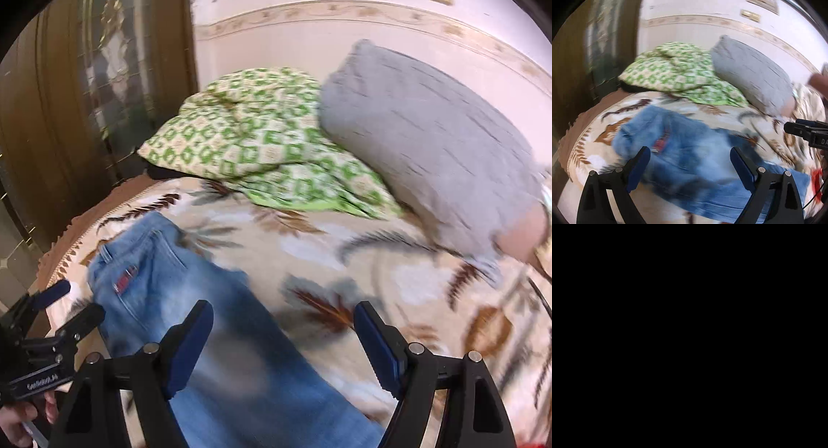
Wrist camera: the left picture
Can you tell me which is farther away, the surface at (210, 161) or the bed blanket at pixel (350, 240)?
The surface at (210, 161)
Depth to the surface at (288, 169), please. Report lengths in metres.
Approx. 0.459 m
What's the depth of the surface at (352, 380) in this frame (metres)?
Approx. 0.207 m
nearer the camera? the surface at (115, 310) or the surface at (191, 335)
The surface at (191, 335)
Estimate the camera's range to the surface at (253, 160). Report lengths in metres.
Approx. 0.449 m
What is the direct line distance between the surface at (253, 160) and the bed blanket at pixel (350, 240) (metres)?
Approx. 0.250 m
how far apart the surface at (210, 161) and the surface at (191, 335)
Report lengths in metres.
Approx. 0.476 m
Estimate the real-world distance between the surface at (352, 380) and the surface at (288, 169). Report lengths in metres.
Approx. 0.396 m
